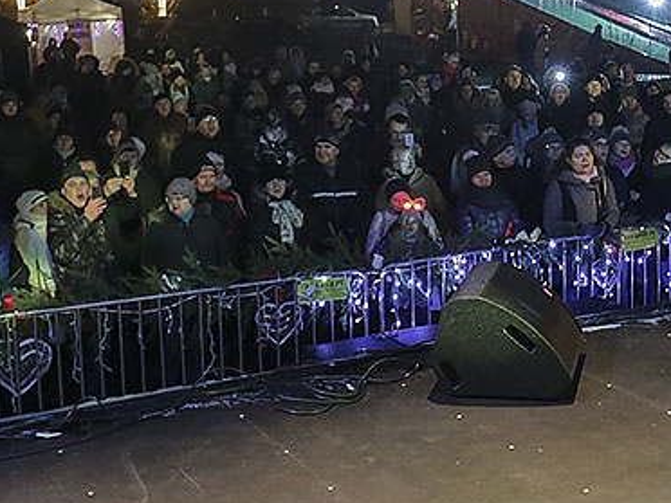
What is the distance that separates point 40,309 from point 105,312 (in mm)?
401

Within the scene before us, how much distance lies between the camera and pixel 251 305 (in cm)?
805

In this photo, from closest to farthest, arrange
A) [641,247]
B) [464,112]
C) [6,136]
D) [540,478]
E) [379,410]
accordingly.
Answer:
[540,478] → [379,410] → [641,247] → [6,136] → [464,112]

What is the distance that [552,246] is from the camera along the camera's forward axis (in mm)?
8775

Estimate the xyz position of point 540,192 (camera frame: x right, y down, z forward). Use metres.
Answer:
(1.90, -0.55, 10.66)

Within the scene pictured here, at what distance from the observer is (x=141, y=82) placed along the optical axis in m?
16.5

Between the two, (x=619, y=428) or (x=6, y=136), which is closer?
(x=619, y=428)

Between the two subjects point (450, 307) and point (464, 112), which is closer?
point (450, 307)

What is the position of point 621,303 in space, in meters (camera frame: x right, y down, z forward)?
(2.27, 0.41, 9.16)

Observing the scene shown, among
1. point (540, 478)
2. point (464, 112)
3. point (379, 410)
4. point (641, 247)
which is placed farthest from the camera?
point (464, 112)

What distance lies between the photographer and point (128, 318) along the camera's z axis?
7.78 meters

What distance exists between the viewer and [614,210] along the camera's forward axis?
9912 millimetres

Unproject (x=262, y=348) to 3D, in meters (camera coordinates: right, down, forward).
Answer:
(-0.49, 0.65, 8.00)

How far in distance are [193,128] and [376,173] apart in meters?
2.26

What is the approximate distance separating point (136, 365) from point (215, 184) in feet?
7.03

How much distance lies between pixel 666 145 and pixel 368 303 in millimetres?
4256

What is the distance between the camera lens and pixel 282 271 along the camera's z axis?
8.20 meters

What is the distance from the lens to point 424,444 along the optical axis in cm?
648

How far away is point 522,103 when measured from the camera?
1311cm

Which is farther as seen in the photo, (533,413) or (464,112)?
(464,112)

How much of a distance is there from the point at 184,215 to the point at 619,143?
478 cm

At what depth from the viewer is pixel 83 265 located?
856cm

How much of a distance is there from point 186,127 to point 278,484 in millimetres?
7595
